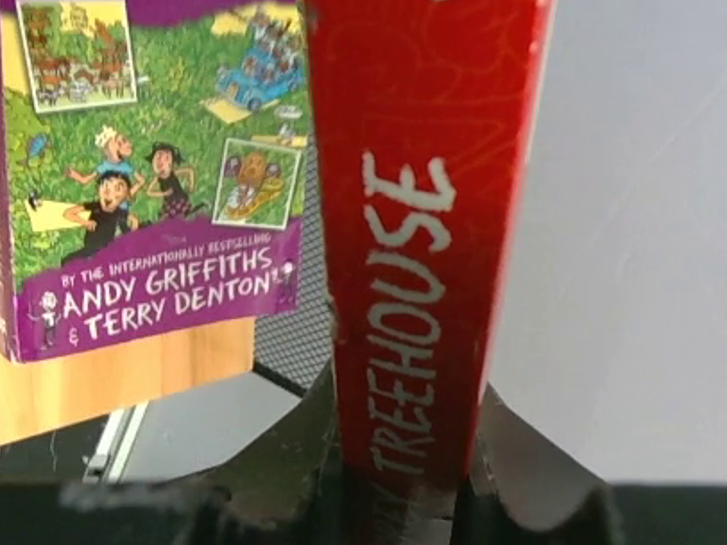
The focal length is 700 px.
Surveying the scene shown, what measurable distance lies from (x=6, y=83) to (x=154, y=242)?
0.272 ft

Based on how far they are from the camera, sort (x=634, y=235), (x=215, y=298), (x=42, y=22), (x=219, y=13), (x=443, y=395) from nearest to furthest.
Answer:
(x=443, y=395) < (x=42, y=22) < (x=219, y=13) < (x=215, y=298) < (x=634, y=235)

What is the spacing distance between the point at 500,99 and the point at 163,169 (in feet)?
0.864

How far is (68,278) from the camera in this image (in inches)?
11.08

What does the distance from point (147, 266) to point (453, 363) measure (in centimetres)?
25.3

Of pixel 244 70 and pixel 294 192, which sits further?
pixel 294 192

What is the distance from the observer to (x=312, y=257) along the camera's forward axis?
1.171 ft

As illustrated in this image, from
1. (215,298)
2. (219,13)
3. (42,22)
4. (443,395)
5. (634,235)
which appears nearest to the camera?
(443,395)

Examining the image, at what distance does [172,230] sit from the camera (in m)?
0.306

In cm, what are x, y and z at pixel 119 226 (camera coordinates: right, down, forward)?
(-9.8, -1.9, 29.0)

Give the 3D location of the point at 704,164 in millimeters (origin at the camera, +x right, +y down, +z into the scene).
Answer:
(182, -58, 359)

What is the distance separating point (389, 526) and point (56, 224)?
8.76 inches

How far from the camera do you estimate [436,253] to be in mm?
62

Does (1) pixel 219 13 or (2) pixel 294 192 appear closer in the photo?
(1) pixel 219 13

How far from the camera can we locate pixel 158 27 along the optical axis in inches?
10.94

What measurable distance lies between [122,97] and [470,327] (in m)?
0.245

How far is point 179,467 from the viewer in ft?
1.758

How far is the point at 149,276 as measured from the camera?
304 millimetres

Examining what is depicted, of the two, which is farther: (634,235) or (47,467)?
(47,467)

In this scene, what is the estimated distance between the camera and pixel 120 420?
54.0cm

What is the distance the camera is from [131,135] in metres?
0.283

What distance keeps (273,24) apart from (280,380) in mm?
173

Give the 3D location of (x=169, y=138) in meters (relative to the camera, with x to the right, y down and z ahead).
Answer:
(-0.080, -0.055, 0.293)
